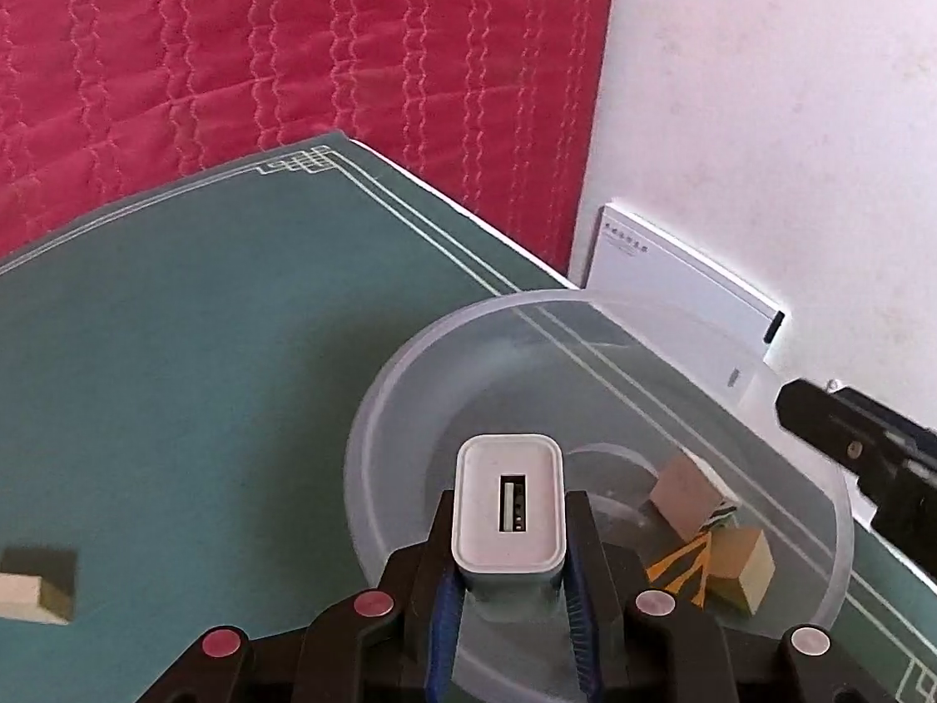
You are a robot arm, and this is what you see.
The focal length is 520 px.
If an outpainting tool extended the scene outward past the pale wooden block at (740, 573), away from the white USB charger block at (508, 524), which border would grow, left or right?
Right.
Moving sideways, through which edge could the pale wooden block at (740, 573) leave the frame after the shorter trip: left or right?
Right.
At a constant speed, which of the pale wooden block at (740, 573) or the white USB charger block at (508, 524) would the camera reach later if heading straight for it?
The pale wooden block.
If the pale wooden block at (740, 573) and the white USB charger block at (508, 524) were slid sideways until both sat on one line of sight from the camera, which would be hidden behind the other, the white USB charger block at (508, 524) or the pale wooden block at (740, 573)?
The pale wooden block.
